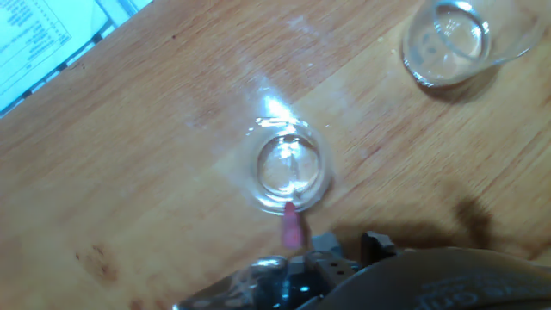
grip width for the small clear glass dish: 0.086 meters
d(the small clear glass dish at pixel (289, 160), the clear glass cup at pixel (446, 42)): 0.189 meters
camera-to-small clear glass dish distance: 0.392 meters
